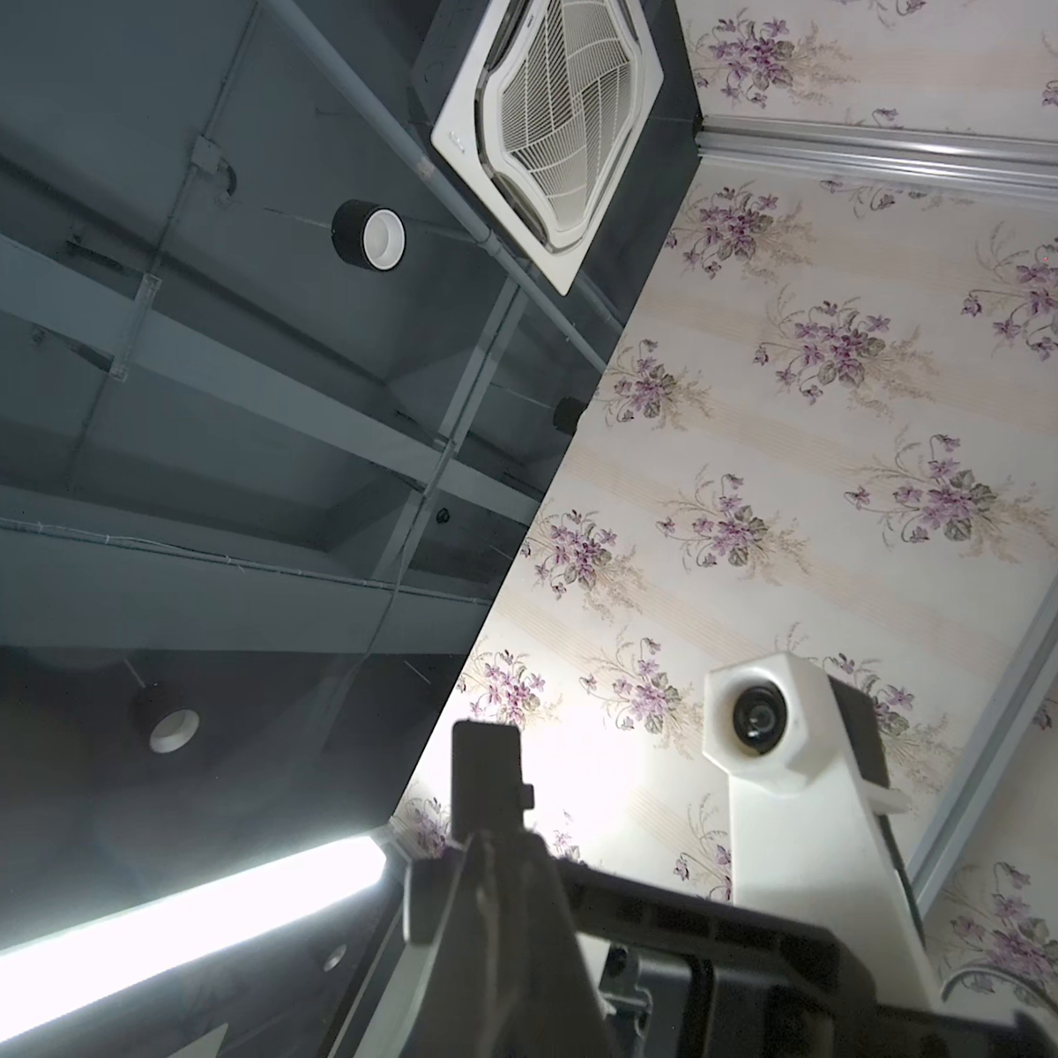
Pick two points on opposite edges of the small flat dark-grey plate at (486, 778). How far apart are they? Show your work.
Actual size ≈ 1.3 cm
Edges: (450, 781), (522, 782)
Size in the image = sqrt((522 - 450)^2 + (782 - 781)^2) = 72 px
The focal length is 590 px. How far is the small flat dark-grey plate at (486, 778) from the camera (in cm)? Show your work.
Distance = focal length * actual size / size in the image = 590 * 1.3 / 72 = 10.7 cm
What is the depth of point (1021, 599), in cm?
56.9
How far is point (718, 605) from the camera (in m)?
0.702
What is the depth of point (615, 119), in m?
2.133
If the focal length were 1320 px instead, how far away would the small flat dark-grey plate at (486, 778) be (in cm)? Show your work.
Distance = focal length * actual size / size in the image = 1320 * 1.3 / 72 = 23.8 cm
